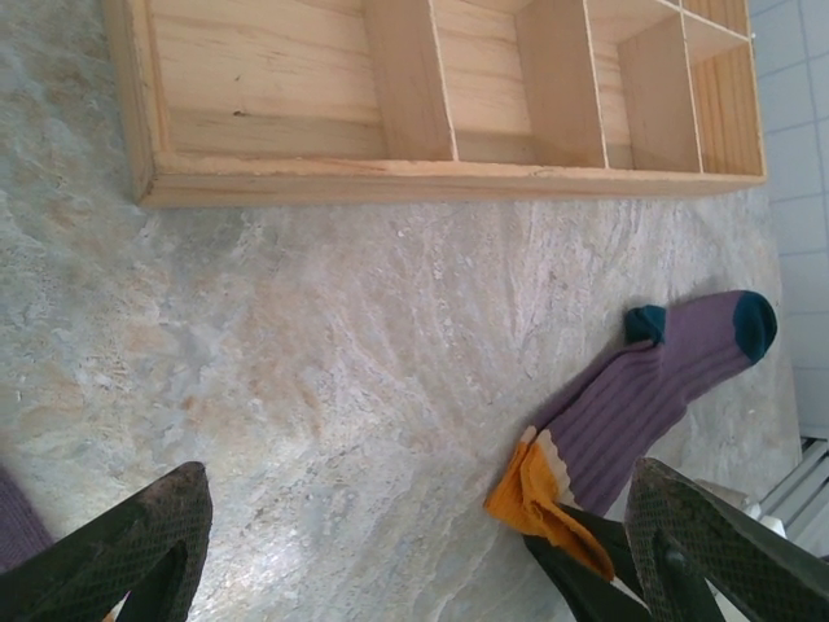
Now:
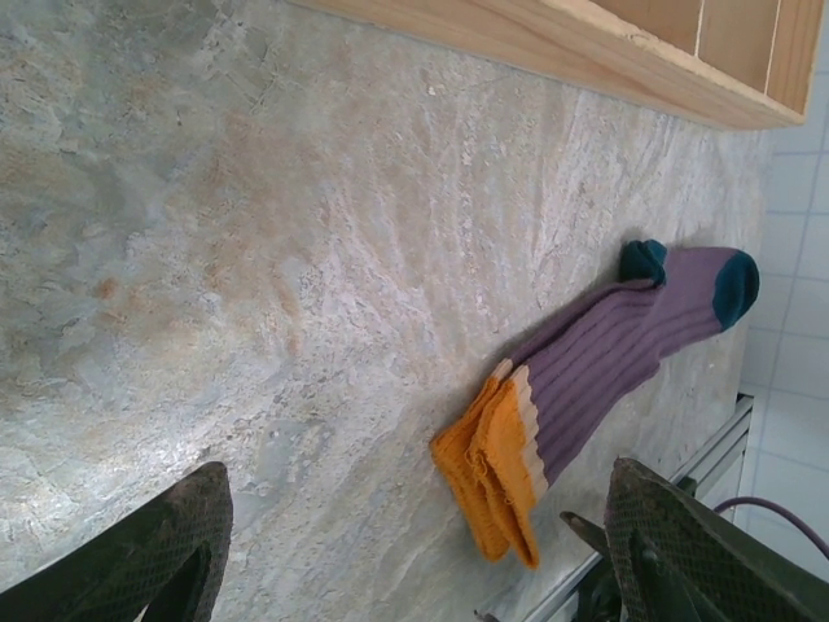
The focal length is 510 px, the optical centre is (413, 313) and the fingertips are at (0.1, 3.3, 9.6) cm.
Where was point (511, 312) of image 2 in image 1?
[501, 386]
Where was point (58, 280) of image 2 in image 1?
[161, 401]
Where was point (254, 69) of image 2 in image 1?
[270, 250]
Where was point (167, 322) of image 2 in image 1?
[227, 421]
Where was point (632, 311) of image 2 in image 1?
[642, 368]
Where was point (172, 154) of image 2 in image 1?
[223, 313]
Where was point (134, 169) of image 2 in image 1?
[201, 326]
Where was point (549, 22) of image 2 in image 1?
[463, 181]
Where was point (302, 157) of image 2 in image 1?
[308, 298]
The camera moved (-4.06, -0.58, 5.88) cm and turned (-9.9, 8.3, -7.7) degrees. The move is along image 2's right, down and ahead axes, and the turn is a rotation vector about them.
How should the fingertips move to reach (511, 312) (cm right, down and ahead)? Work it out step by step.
In image 1: (501, 386)
Lens distortion: small
Without the rotation = (501, 386) rotated by (9.9, -8.3, 7.7) degrees = (421, 303)
Disparity in x = 421 - 511 = -90 px
Pixels from centre = 421 - 413 = 8 px
Depth = (focal length × move right - pixels from centre × move ahead) / disparity = (510 × (-4.06) - 8 × 5.88) / (-90) = (-2070.6 - 47.04) / (-90) = -2117.64 / (-90) = 23.5 cm
Right of the camera = (x - centre x) × depth / focal length = (511 - 413) × 23.5 / 510 = 4.5 cm
Down from the camera = (y - centre y) × depth / focal length = (312 - 313) × 23.5 / 510 = 0.0 cm
From the fingertips = (right, down, depth) - fingertips = (4.5, 0.0, 23.5) - (0.1, 3.3, 9.6) = (4.4, -3.3, 13.9) cm
Would the fingertips close on that exact spot? no
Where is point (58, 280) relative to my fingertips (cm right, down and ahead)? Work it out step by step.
In image 1: (161, 401)
Lens distortion: small
Without the rotation = (161, 401) rotated by (9.9, -8.3, 7.7) degrees = (60, 274)
Disparity in y = 274 - 280 = -6 px, too small to triangulate
Depth ≈ 11.5 cm
Right of the camera = (x - centre x) × depth / focal length = (58 - 413) × 11.5 / 510 = -8.0 cm
Down from the camera = (y - centre y) × depth / focal length = (280 - 313) × 11.5 / 510 = -0.7 cm
From the fingertips = (right, down, depth) - fingertips = (-8.0, -0.7, 11.5) - (0.1, 3.3, 9.6) = (-8.1, -4.0, 1.9) cm
Would the fingertips close on that exact spot? no
